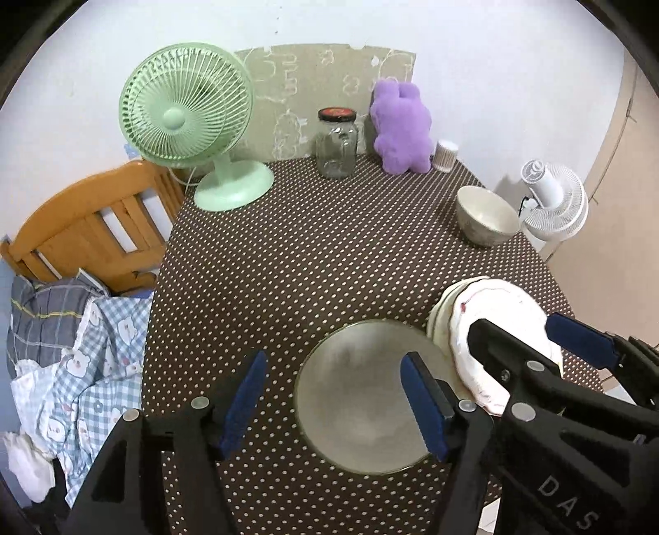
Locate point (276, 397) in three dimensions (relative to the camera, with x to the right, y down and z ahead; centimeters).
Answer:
(-6.0, 12.2, 25.3)

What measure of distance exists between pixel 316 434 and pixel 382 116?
545 millimetres

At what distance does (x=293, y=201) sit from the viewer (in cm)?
44.1

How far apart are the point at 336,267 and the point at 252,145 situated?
379 mm

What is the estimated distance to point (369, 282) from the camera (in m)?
0.341

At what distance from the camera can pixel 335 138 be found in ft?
1.321

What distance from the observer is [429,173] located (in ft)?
1.713

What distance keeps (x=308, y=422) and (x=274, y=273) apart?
22.3 cm

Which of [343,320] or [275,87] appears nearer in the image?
[343,320]

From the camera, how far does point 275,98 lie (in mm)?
416

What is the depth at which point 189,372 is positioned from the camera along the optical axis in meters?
0.261

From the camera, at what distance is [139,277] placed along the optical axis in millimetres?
689

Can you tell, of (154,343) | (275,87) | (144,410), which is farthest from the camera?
(275,87)

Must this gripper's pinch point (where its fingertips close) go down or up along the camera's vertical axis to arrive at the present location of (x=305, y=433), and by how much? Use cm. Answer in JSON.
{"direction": "down", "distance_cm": 7.4}

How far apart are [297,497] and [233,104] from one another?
0.473 meters

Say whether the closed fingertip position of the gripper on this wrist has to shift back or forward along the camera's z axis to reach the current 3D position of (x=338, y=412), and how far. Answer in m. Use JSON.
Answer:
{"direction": "forward", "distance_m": 0.048}

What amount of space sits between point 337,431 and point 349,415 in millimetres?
16

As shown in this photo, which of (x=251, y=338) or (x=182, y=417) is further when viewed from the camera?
(x=251, y=338)

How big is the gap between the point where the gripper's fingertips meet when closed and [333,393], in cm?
7.5

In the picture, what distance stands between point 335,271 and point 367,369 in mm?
178

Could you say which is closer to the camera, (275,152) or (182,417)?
(182,417)

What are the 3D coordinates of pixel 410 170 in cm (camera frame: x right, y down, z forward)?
(17.7, -26.3, 51.3)

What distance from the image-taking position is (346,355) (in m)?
0.201

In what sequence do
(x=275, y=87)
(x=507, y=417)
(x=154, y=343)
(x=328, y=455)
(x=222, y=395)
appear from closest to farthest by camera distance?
(x=507, y=417), (x=222, y=395), (x=328, y=455), (x=154, y=343), (x=275, y=87)

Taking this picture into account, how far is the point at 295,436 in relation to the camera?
22.9cm

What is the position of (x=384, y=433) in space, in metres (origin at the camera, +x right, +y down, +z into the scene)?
(0.040, 0.112, 0.167)

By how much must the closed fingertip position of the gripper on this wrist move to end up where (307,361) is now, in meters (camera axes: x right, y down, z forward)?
(-0.020, 0.025, 0.064)
